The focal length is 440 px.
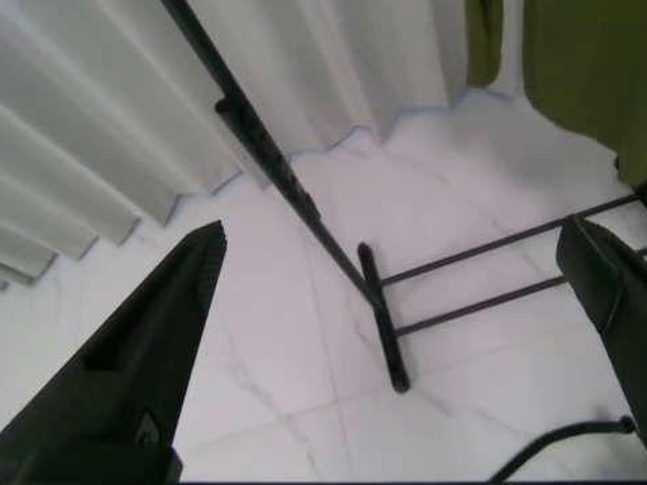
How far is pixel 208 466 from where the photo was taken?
1.123 m

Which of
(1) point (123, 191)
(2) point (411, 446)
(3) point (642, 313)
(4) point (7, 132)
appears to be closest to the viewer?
(3) point (642, 313)

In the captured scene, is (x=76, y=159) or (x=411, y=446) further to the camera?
(x=76, y=159)

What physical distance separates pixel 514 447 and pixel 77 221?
54.73 inches

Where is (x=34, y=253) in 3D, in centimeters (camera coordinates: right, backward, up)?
(-99.1, -157.1, -4.0)

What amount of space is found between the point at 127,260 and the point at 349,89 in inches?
36.97

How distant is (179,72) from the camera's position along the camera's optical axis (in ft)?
3.676

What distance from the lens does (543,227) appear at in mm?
1085

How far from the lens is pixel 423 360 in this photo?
105.5 cm

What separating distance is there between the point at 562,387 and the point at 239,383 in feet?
2.648

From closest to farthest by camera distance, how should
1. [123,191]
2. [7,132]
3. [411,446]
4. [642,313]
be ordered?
[642,313], [411,446], [7,132], [123,191]

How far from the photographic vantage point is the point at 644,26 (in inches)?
19.73

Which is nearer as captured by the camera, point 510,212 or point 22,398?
point 510,212

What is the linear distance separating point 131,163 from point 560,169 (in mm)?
1253

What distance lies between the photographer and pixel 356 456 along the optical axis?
1.003 metres

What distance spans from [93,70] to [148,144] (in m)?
0.260

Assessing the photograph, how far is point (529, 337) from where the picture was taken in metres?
0.991

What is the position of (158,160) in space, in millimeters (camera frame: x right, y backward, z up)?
(-505, -1389, 252)

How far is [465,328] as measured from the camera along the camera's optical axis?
1053mm

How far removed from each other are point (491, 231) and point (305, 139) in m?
0.658

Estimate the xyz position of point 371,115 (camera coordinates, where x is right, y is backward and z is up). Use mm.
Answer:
(149, -1315, 386)

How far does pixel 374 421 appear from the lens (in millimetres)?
1028

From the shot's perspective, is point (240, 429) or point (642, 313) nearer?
point (642, 313)
